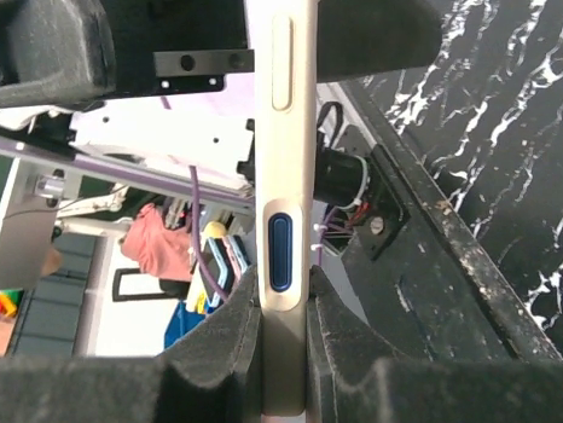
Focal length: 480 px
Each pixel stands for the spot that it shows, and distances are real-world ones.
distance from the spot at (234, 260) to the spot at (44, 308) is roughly 79.7 in
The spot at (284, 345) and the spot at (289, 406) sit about 0.7 in from each other.
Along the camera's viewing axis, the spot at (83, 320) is 99.2 in out.
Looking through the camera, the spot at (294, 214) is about 4.0 in away.
